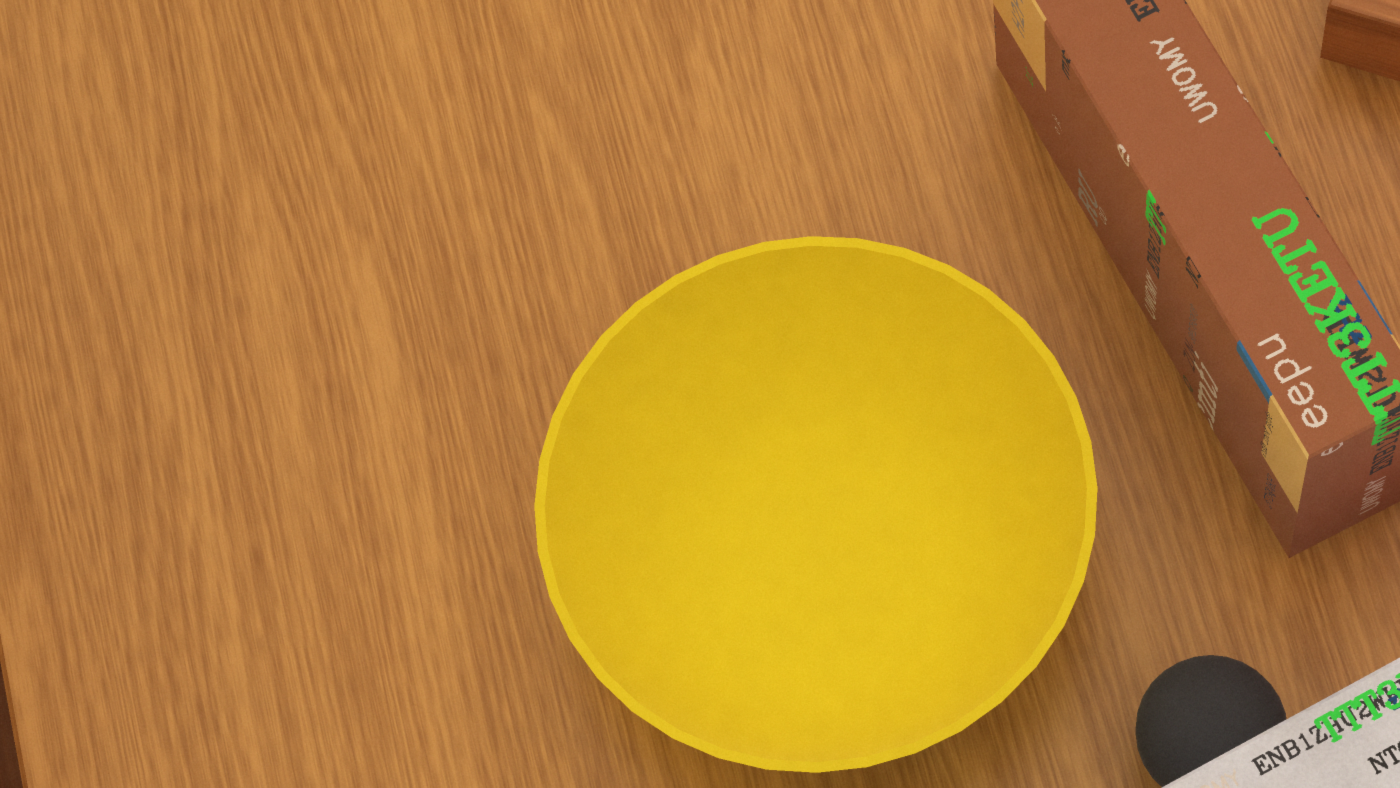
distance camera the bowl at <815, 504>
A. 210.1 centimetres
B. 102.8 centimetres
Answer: B.
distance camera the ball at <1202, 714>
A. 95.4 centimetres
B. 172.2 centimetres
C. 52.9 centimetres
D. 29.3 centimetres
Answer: A.
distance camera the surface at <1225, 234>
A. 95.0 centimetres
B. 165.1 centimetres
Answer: A.
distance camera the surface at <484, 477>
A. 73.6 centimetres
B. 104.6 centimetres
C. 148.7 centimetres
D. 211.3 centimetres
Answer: B.
